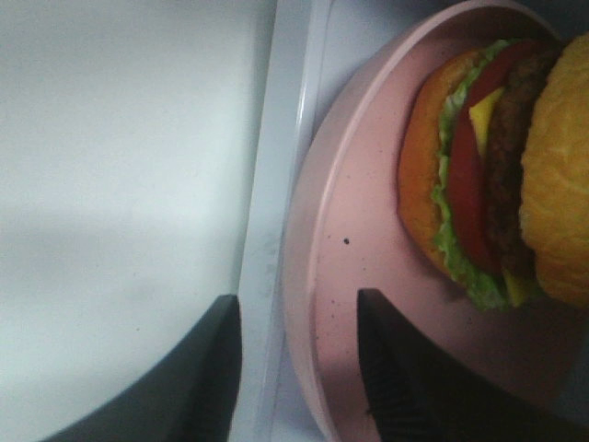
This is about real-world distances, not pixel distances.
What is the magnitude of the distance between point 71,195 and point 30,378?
0.07 meters

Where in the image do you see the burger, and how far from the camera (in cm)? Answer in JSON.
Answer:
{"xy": [497, 176], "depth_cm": 16.5}

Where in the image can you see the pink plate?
[308,231]

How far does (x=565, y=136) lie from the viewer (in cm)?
14.6

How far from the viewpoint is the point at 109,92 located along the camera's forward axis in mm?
169

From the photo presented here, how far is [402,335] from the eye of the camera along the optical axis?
93 millimetres

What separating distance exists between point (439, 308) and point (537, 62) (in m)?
0.12

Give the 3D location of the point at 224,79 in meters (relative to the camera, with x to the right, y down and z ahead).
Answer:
(-0.029, -0.052, 0.193)

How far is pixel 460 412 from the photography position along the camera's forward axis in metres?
0.07

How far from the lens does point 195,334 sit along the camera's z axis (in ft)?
0.31

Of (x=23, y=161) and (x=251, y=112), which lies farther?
(x=251, y=112)

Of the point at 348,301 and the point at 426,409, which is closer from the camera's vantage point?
the point at 426,409

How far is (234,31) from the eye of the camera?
7.56 inches

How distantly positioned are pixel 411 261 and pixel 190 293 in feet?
0.33

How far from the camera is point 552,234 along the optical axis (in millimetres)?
151

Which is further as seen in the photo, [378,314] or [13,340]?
[13,340]

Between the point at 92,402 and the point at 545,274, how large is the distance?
17.0 centimetres

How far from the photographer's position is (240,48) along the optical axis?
0.640 feet

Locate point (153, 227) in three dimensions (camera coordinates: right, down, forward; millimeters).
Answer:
(-56, 9, 182)
